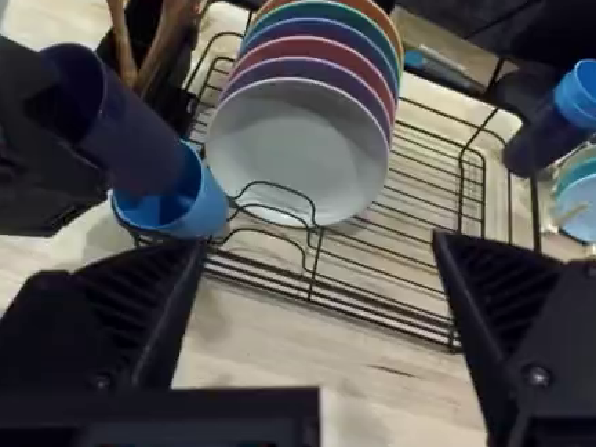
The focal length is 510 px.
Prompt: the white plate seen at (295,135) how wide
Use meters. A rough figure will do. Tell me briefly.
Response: It's about 0.17 m across.

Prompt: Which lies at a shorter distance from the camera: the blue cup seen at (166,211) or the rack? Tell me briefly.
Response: The blue cup is closer.

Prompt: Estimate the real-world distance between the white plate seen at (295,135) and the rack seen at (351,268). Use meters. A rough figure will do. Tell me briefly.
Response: Close to 0.16 m.

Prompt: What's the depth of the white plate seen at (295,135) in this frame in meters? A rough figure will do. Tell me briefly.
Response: 0.48 m, roughly.

